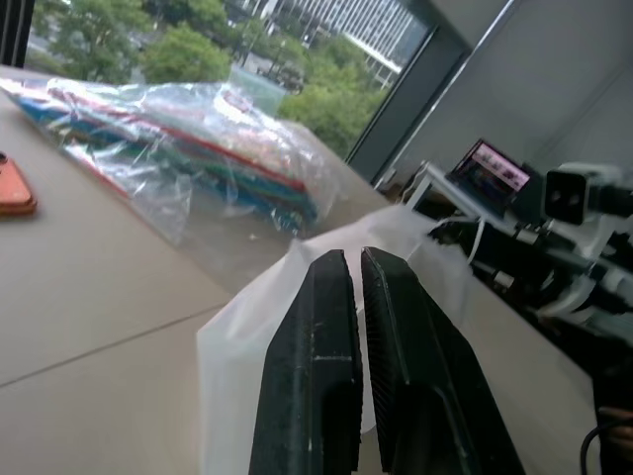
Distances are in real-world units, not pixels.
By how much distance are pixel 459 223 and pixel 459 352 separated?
0.24m

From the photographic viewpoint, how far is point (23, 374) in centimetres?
20.9

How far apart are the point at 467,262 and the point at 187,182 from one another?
0.29 metres

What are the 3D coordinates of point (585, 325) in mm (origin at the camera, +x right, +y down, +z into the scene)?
(218, 70, 313)

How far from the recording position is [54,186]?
13.55 inches

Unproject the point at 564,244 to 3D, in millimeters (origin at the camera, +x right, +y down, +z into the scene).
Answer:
(183, 4, 285)

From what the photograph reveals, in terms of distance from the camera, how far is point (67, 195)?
343mm

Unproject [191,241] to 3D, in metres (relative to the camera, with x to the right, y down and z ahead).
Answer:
(-0.117, 0.003, 0.365)

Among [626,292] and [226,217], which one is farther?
[226,217]

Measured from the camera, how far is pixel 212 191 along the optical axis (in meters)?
0.43

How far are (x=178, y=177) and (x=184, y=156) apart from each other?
0.093 ft

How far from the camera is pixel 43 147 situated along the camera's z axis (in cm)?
37.0

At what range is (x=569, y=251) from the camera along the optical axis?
28.3 cm

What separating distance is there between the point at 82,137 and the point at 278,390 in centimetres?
42.8

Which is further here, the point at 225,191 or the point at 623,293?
the point at 225,191

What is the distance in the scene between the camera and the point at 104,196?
0.36m

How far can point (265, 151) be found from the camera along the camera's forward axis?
49.3cm

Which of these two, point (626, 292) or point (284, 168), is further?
point (284, 168)

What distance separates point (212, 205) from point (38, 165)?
0.522 ft

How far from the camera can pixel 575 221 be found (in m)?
0.28

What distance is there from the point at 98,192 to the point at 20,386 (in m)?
0.20
